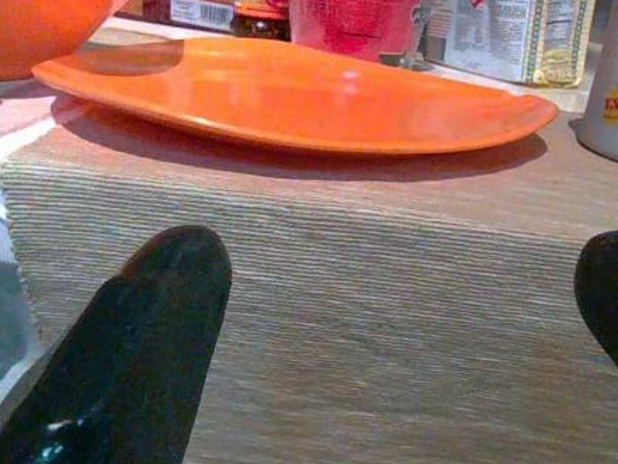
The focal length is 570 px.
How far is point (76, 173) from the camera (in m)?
0.168
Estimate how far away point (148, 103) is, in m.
0.169
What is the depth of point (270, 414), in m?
0.205
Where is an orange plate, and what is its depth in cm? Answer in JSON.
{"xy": [177, 79], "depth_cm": 28.7}
